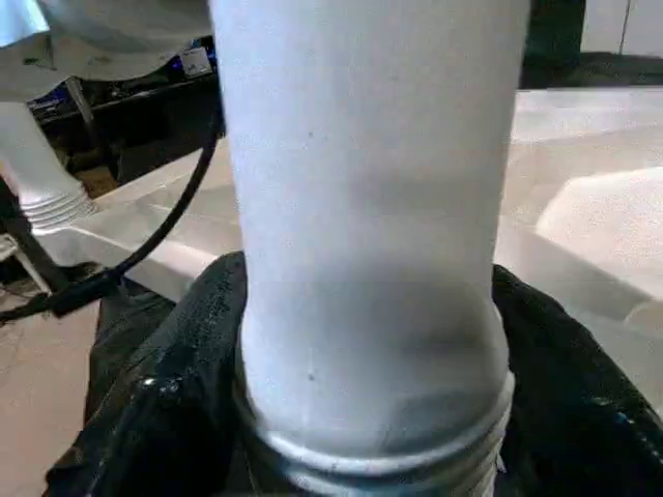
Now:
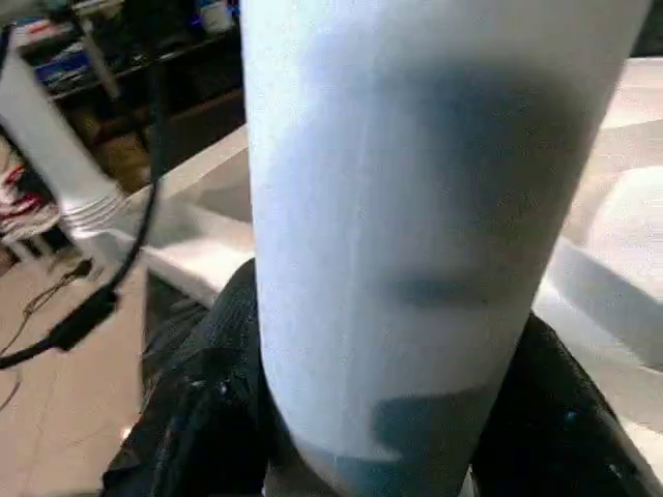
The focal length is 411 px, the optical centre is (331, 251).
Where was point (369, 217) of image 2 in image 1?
out of view
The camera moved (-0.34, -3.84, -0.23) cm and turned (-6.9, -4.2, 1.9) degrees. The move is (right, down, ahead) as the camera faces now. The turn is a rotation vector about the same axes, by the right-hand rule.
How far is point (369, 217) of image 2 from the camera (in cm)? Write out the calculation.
Match in image 1: out of view, so can't triangulate
Depth by eye: about 4.8 cm
